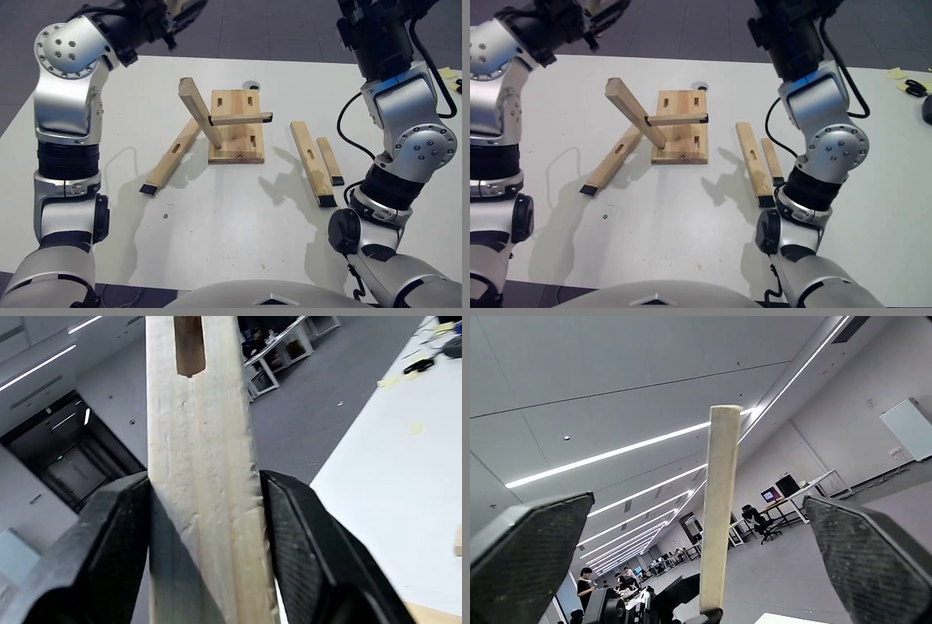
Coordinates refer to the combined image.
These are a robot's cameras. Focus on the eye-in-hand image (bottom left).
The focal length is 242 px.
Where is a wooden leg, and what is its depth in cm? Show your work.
Pixel: (198, 430)
Endpoints: (147, 463), (255, 462)
Size in the image = √((255 - 147)² + (463 - 462)²) = 108 px
Physical size ≈ 3.8 cm
Depth = focal length × physical size / size in the image = 242 × 3.8 / 108 = 8.5 cm
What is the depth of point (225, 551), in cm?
7.5
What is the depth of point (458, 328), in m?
0.673
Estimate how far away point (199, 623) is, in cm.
7.1
